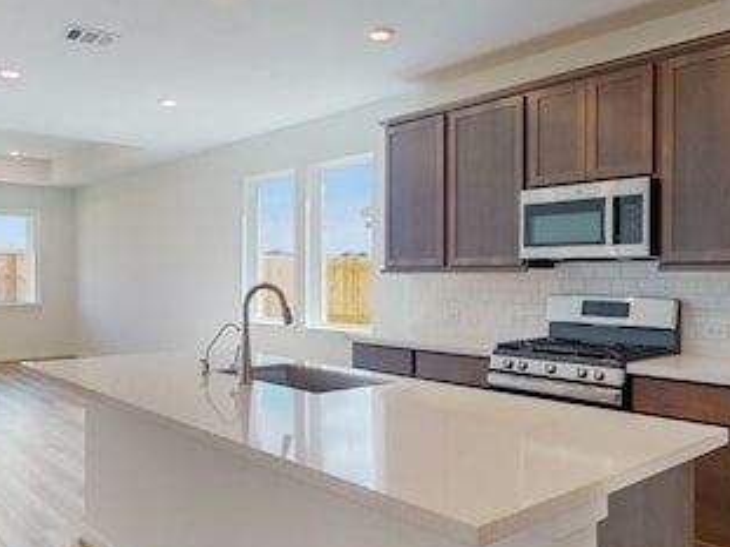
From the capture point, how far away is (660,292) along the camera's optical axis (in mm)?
3665

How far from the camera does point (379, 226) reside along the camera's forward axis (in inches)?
203

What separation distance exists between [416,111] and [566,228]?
4.82 ft

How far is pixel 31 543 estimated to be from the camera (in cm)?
312

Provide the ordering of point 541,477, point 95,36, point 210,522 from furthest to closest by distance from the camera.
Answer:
point 95,36 > point 210,522 > point 541,477

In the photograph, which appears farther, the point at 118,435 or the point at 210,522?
the point at 118,435

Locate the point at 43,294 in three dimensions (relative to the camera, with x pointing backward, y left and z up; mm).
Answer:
(-9623, 4606, -307)

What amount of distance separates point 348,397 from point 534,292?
2.30 m

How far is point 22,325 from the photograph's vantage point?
9.41 metres

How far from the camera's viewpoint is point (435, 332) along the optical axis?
479cm

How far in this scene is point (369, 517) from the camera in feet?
5.69

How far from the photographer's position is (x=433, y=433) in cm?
172

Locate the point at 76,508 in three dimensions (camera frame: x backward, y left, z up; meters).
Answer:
(-3.59, 1.55, -1.26)

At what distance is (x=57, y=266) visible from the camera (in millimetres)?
9736

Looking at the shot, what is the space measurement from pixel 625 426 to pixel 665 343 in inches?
76.3

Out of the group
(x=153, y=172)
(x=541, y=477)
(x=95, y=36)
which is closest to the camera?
(x=541, y=477)

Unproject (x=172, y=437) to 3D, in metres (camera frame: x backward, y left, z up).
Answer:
(-2.53, 0.72, -0.61)

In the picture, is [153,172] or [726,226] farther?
[153,172]

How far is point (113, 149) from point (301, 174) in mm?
2822

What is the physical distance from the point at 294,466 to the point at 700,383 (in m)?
2.16

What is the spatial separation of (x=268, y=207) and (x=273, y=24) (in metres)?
2.89

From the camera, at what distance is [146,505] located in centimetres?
270

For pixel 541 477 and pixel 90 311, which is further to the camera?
pixel 90 311
